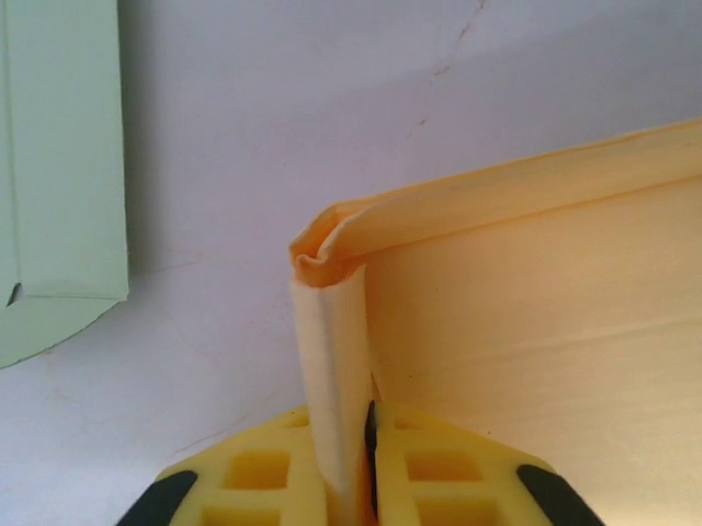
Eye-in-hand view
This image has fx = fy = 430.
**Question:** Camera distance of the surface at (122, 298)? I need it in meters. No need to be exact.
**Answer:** 0.11

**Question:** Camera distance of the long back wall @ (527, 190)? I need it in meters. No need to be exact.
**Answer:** 0.09

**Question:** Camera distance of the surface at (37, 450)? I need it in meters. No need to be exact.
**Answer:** 0.12

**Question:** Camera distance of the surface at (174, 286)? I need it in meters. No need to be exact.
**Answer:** 0.11

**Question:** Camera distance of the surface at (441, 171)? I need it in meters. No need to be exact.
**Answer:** 0.10

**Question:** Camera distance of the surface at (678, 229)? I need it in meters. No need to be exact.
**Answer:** 0.09

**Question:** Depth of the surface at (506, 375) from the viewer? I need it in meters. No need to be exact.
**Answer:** 0.10

